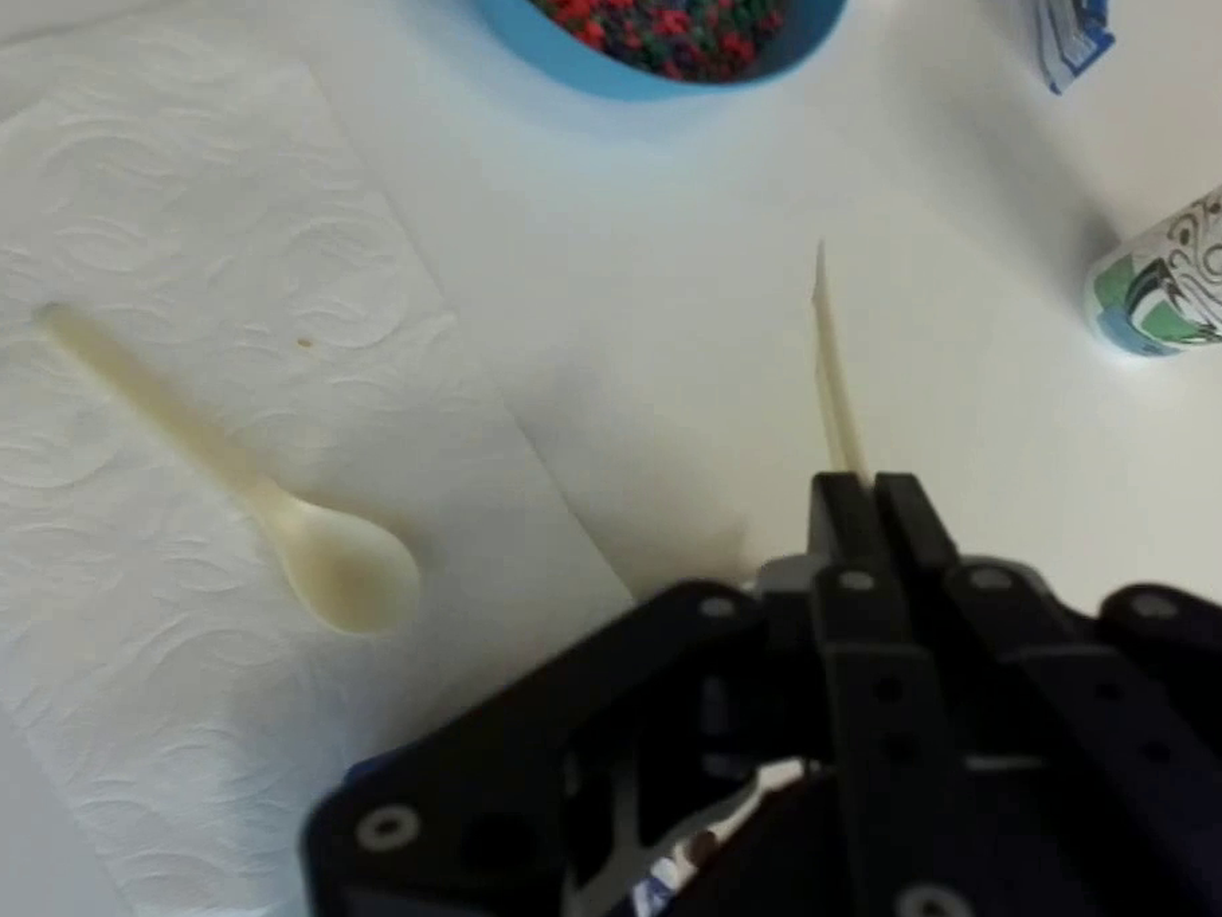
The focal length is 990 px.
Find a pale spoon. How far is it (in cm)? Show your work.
Position in the image: (340, 564)
Opposite edges: (52, 302), (405, 619)
Size in pixels = √((405 - 52)² + (619 - 302)²) = 474 px
Actual size ≈ 15.0 cm
Distance from the camera = focal length × actual size / size in pixels = 990 × 15.0 / 474 = 31.3 cm
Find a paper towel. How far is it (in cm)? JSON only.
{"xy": [86, 196], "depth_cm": 32.2}
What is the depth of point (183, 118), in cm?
34.0
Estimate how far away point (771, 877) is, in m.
0.08
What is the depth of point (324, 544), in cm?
32.7
